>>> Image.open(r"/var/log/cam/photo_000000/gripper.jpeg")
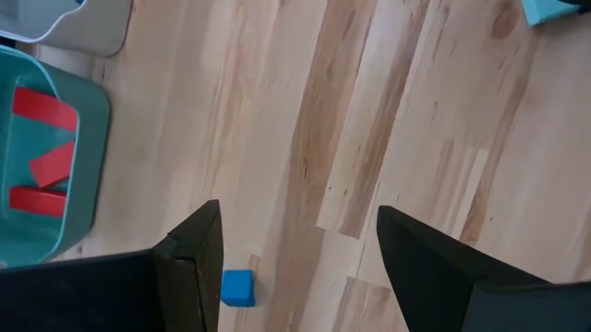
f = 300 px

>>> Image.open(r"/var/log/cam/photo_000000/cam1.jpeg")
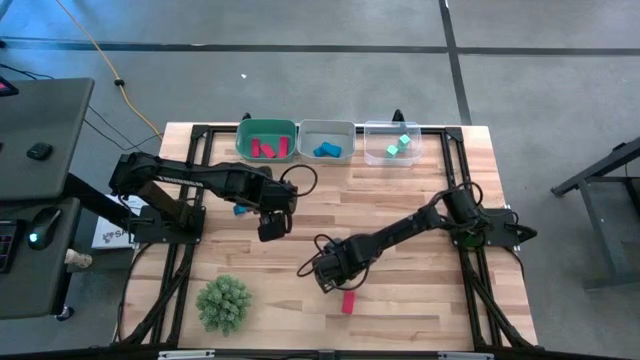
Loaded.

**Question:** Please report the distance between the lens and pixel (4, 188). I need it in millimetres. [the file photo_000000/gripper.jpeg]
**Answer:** 333 millimetres

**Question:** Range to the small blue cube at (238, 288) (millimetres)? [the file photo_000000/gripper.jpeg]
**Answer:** 298 millimetres

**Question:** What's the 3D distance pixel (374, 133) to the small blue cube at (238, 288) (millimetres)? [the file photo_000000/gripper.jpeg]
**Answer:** 201 millimetres

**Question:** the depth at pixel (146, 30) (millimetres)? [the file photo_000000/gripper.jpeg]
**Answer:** 295 millimetres

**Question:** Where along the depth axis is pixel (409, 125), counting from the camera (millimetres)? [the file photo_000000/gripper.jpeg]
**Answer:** 269 millimetres

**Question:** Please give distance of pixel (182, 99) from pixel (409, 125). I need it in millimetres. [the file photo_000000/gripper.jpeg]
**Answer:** 220 millimetres

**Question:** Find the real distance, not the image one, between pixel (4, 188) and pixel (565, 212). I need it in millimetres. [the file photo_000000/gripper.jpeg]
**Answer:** 570 millimetres

